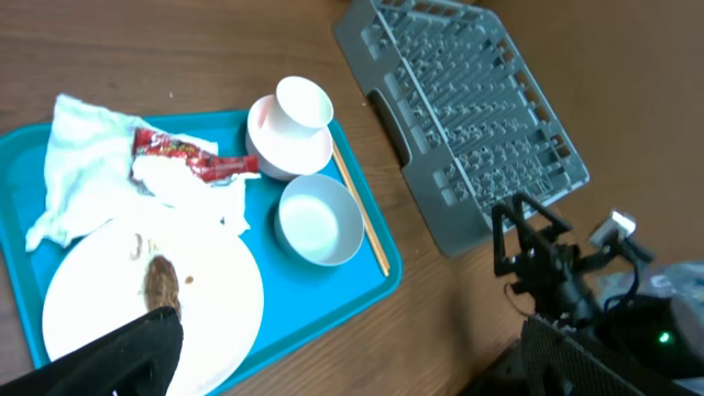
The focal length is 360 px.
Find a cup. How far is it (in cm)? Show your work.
Position in the image: (299, 116)
Edge pixels: (274, 100), (331, 118)
Size in the image = sqrt((331 - 274)**2 + (118 - 100)**2) = 60 px
Real size ~ 7.6 cm
Distance from the camera = focal length * real size / size in the image = 360 * 7.6 / 60 = 45.6 cm
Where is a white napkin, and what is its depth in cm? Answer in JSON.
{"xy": [91, 190], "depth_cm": 34.3}
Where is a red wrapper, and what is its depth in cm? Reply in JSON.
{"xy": [213, 168], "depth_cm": 40.1}
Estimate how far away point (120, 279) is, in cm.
33.8
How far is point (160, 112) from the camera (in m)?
0.43
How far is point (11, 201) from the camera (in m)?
0.32
